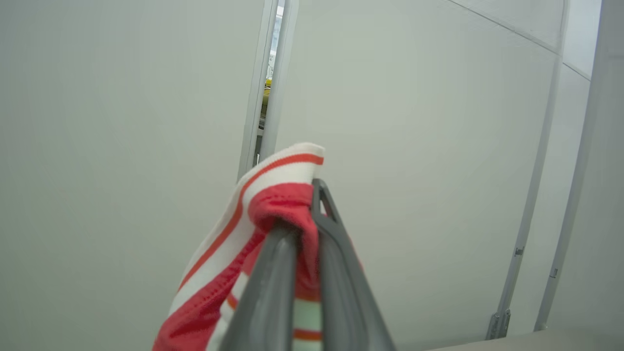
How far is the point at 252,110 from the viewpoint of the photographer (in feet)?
1.868

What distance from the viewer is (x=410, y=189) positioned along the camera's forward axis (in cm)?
75.0

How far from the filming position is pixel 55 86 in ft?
1.413

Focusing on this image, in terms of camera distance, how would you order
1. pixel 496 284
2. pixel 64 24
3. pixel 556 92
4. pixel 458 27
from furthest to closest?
pixel 496 284, pixel 556 92, pixel 458 27, pixel 64 24

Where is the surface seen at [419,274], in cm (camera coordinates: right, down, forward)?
(38.3, 35.7, 82.4)

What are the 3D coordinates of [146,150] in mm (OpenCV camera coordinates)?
(-353, -49, 504)

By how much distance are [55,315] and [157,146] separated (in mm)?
435

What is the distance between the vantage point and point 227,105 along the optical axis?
1.799ft

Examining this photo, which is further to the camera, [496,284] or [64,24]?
[496,284]

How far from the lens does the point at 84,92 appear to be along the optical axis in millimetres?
449

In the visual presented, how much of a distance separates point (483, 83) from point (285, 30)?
0.680 meters

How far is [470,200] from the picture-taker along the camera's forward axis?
2.780 feet

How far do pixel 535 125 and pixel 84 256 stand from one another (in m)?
1.492

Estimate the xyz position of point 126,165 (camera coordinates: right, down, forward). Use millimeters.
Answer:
(-392, -15, 494)

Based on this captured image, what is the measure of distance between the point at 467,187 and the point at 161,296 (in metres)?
0.986

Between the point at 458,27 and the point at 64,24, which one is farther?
the point at 458,27

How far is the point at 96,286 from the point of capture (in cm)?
50.2

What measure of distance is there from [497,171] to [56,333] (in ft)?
4.526

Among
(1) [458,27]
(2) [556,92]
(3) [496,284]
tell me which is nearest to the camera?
(1) [458,27]

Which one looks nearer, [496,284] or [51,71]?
[51,71]

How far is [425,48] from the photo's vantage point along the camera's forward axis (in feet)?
2.247

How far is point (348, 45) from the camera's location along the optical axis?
61.2cm

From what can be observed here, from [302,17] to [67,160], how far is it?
59.3cm
